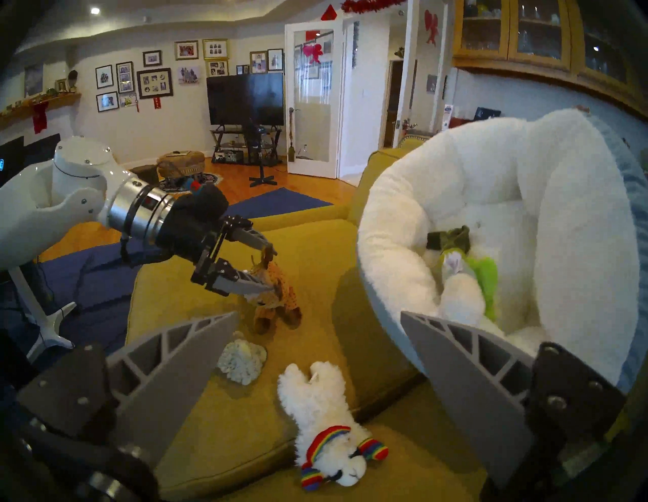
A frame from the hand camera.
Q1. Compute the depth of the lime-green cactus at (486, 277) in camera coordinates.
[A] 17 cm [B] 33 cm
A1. [B]

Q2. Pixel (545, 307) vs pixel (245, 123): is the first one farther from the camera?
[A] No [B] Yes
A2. [A]

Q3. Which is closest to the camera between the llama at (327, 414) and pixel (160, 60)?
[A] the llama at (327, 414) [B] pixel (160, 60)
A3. [A]

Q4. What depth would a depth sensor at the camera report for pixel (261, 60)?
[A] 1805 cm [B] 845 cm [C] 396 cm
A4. [C]

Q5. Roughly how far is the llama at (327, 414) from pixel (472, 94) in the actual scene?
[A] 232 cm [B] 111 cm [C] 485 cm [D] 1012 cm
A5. [A]

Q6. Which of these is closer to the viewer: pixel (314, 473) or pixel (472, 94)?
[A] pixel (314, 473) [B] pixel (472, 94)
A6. [A]

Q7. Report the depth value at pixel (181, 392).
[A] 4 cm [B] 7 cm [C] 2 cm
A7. [B]

